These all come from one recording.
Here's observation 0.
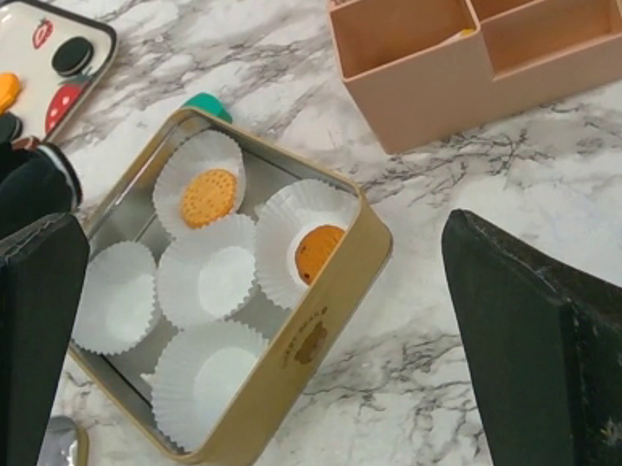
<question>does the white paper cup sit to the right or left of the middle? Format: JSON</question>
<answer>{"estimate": "left"}</answer>
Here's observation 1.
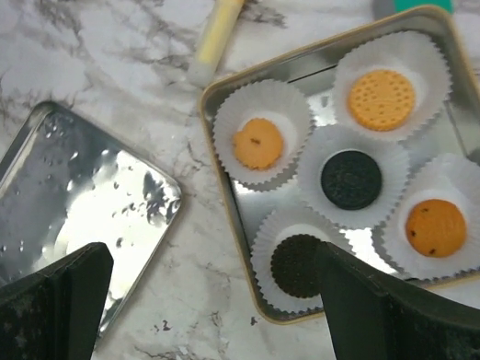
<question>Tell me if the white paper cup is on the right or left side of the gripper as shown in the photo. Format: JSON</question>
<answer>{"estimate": "right"}</answer>
